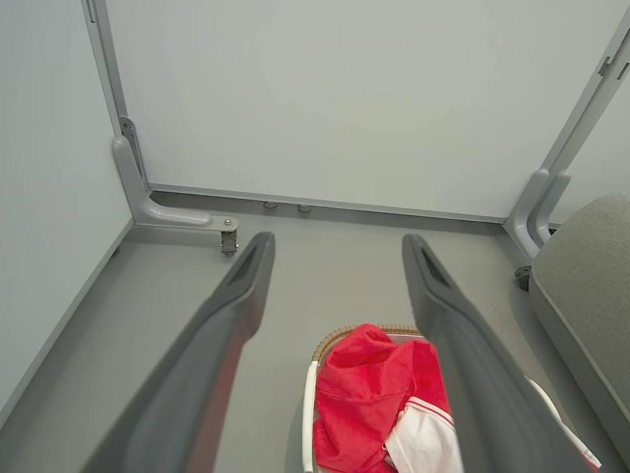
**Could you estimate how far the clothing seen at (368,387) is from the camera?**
roughly 40.3 centimeters

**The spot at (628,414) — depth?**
roughly 42.3 centimeters

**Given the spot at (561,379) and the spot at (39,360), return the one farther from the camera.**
the spot at (561,379)

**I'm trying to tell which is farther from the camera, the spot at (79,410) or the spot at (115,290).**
the spot at (115,290)

